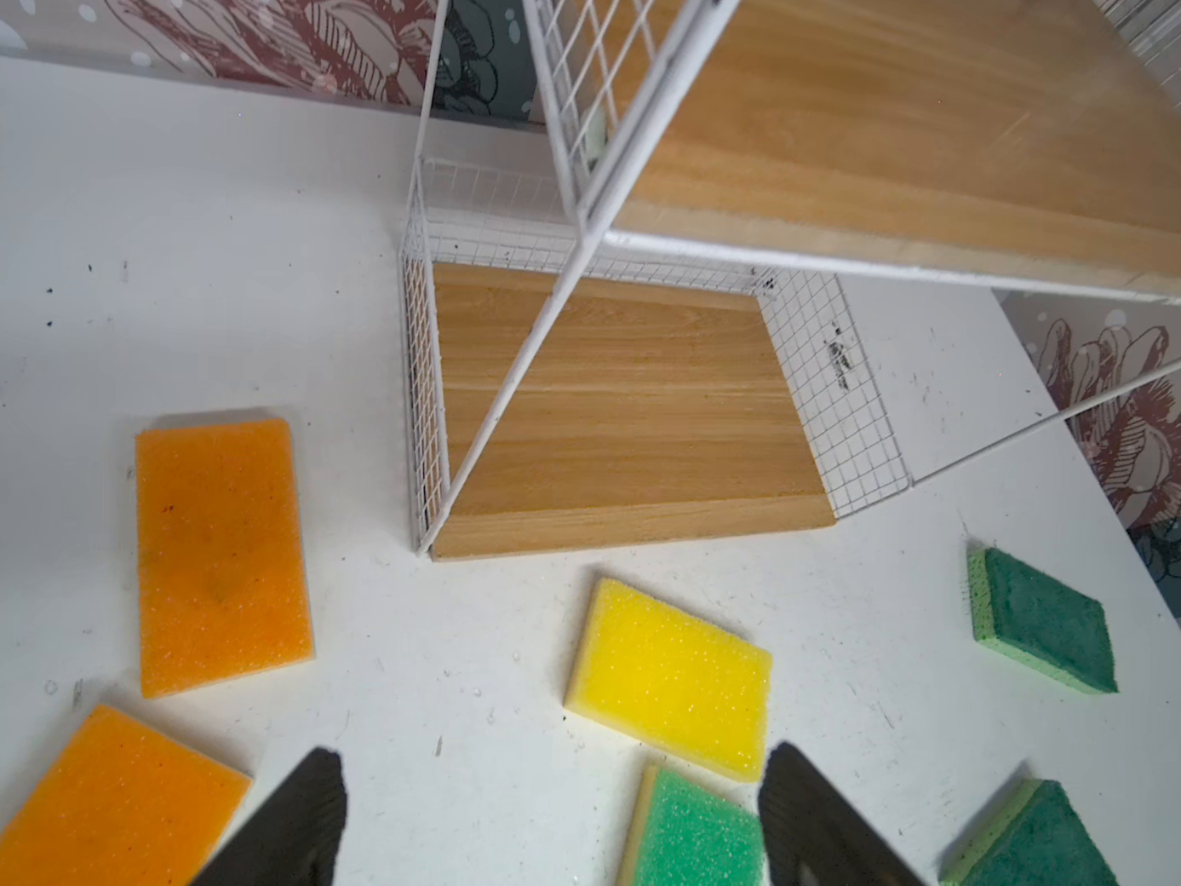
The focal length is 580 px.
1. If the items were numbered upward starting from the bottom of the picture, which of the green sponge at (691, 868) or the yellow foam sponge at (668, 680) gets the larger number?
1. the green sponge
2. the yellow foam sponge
2.
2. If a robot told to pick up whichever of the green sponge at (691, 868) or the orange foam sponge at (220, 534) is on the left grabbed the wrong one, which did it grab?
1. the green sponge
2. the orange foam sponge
1.
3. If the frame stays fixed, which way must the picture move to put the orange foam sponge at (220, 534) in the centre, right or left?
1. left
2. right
2.
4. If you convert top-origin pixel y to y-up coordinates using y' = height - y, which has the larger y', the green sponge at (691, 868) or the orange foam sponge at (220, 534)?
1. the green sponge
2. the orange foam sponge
2.
